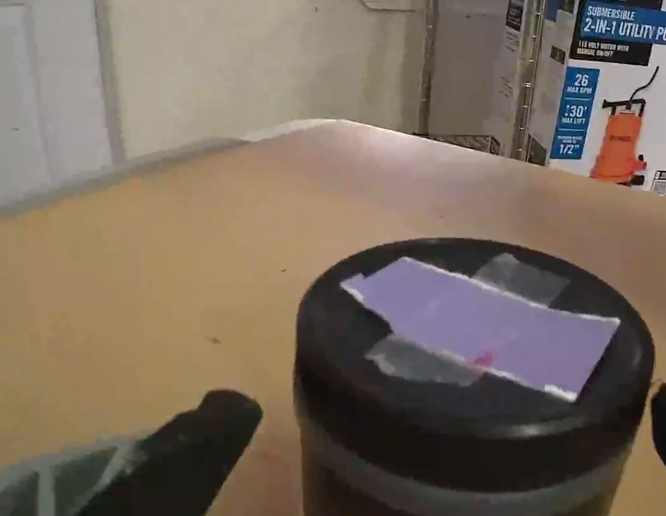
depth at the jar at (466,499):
9.7 cm
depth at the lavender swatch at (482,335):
11.2 cm
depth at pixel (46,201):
35.6 cm
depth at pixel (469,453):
9.3 cm
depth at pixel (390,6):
107.0 cm
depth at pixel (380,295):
12.5 cm
